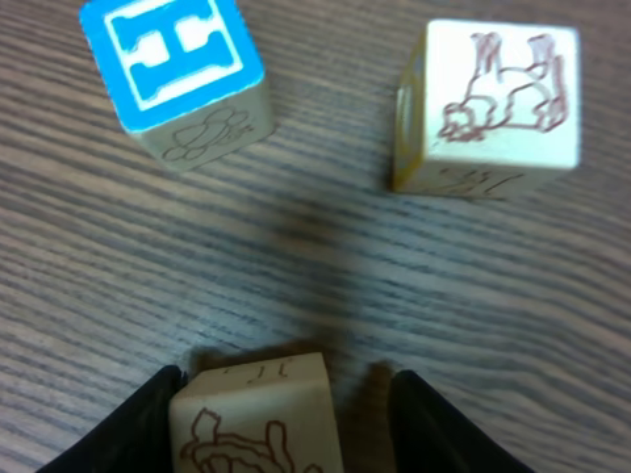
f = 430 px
Q: What distance separates the spot at (42,426) from the camera, in centimetres? Leave out the unit.
A: 10.4
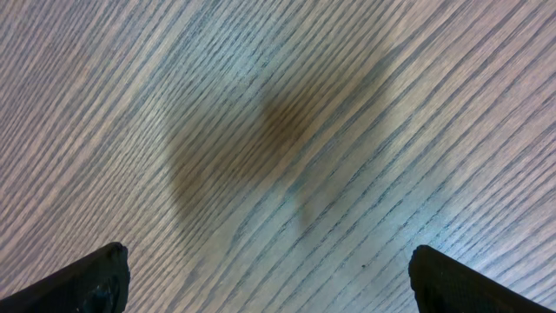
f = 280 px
Q: What distance separates the spot at (516,125) from the camera, in centimetres? Leave out the unit.
A: 14.4
